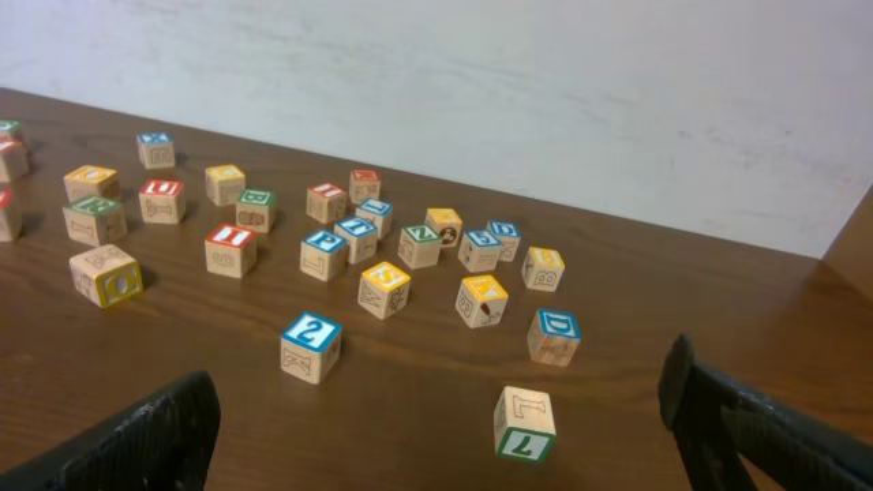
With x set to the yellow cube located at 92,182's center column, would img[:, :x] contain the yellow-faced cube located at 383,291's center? no
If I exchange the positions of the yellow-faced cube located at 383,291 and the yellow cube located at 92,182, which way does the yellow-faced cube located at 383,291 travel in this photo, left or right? left
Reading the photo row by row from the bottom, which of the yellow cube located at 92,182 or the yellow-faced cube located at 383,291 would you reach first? the yellow-faced cube
